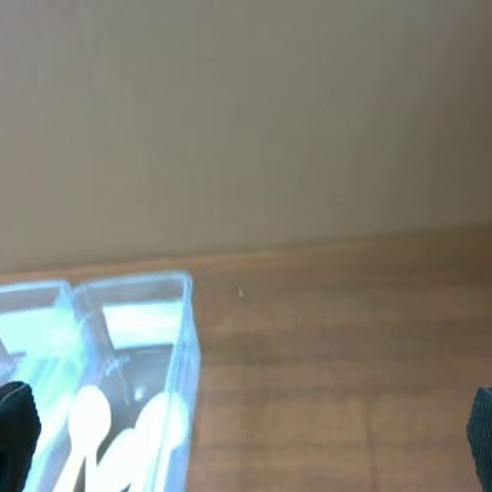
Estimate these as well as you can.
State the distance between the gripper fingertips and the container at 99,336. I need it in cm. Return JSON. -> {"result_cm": 44.6}
